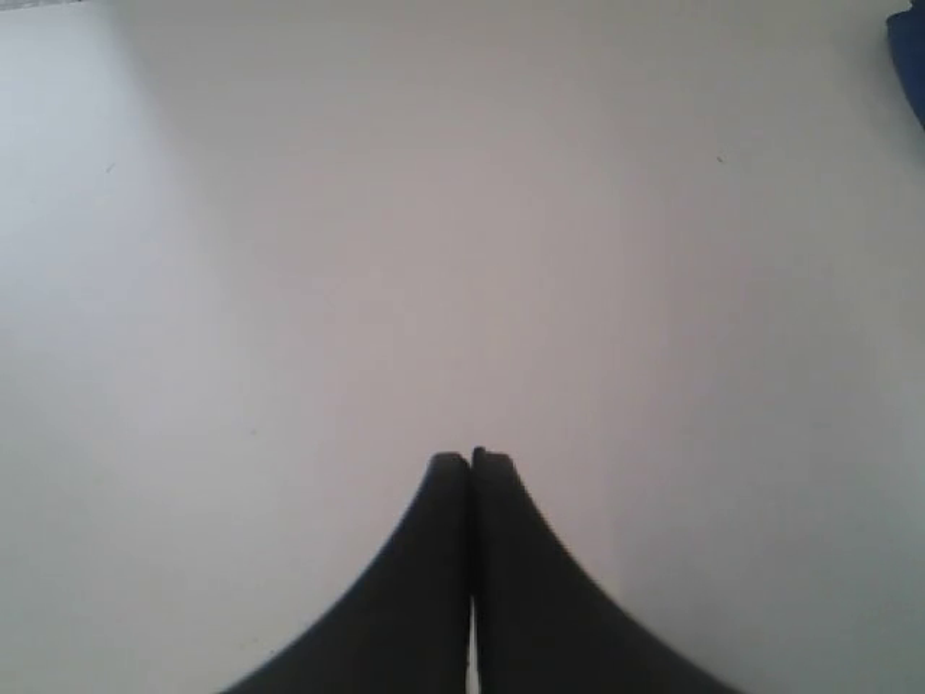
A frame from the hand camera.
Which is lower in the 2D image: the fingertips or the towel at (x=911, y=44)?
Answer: In the 2D image, the fingertips appear lower than the towel at (x=911, y=44).
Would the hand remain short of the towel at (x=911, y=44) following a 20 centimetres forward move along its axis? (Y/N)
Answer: Y
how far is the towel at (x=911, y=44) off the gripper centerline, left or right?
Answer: Best guess: 26 centimetres right.
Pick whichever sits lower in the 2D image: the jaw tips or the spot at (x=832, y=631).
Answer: In the 2D image, the spot at (x=832, y=631) appears lower than the jaw tips.
